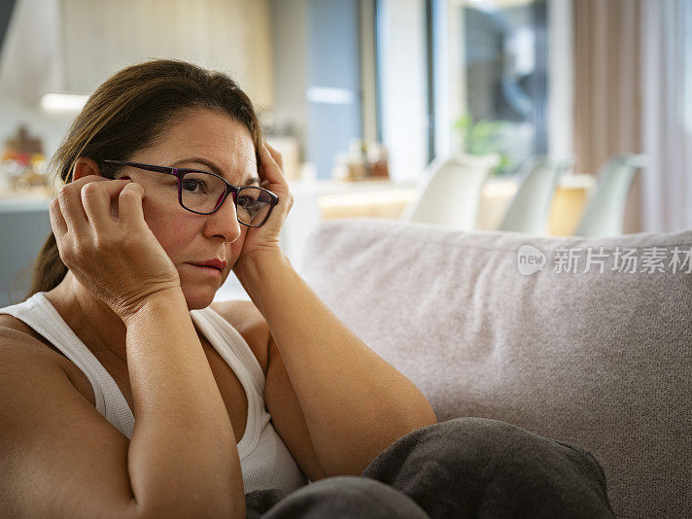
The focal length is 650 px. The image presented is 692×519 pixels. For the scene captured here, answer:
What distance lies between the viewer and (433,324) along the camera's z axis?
1.15m

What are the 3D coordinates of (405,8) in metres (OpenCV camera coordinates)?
(0.57, -2.40, 6.18)

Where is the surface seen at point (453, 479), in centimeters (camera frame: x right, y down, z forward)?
(12, 24, 70)

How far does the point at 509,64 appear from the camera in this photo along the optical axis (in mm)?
6482

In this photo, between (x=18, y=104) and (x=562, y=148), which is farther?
(x=562, y=148)

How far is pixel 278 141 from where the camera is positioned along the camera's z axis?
209 inches

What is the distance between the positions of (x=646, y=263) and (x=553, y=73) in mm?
5774

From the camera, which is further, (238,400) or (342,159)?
(342,159)

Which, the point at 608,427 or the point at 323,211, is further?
the point at 323,211

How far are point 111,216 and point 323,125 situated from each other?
4.94 meters

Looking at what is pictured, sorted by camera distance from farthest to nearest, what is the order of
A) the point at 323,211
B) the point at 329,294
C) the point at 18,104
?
the point at 18,104 → the point at 323,211 → the point at 329,294

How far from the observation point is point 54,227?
863 millimetres

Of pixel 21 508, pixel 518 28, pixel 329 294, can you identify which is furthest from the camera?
pixel 518 28

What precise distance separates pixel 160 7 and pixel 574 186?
3594 millimetres

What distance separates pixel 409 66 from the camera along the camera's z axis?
629 cm

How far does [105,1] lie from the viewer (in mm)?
4514

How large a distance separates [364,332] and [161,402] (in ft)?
1.75

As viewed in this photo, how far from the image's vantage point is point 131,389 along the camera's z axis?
2.80 feet

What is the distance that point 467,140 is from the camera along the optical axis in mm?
6437

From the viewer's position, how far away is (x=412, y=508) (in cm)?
63

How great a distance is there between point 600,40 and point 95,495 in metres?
5.92

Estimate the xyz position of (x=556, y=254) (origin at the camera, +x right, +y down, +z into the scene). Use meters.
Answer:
(0.36, -0.01, 1.11)

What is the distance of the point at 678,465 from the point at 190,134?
830 millimetres
